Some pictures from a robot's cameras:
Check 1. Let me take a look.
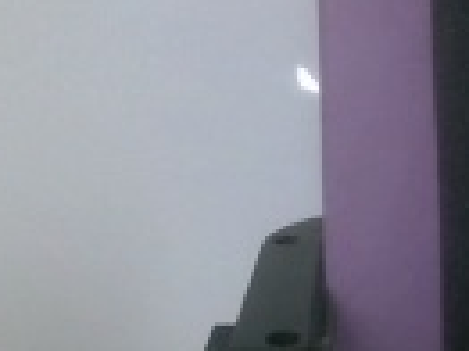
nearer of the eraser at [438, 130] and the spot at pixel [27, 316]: The eraser at [438, 130]
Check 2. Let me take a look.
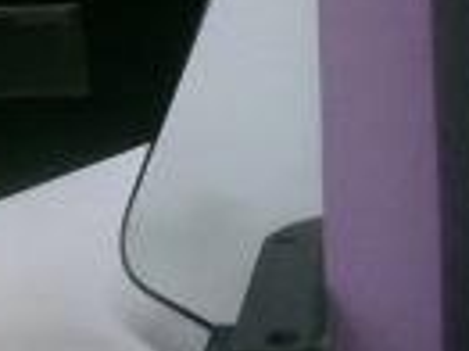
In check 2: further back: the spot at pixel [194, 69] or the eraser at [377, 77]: The spot at pixel [194, 69]
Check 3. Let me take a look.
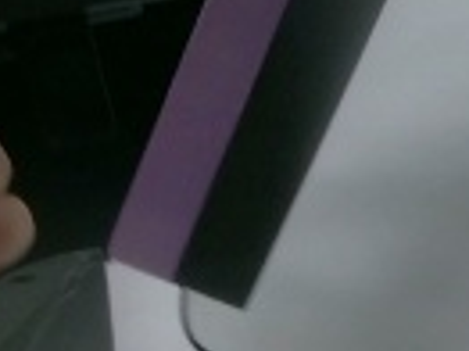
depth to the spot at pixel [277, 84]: 13 centimeters
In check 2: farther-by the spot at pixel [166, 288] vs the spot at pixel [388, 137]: 23 centimeters
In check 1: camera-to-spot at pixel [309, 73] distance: 22 centimeters
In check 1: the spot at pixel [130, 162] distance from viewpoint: 25 centimeters
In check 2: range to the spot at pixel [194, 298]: 30 centimeters
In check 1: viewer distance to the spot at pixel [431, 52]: 9 centimeters
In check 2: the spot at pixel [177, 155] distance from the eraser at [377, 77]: 26 centimeters
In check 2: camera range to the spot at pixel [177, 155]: 34 centimeters
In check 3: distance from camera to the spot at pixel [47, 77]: 20 centimeters
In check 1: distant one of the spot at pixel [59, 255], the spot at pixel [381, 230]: The spot at pixel [59, 255]
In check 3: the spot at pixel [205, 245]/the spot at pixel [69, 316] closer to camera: The spot at pixel [69, 316]
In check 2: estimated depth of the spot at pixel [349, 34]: 9 centimeters
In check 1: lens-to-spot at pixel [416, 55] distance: 9 centimeters
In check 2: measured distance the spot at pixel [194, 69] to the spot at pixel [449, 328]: 28 centimeters
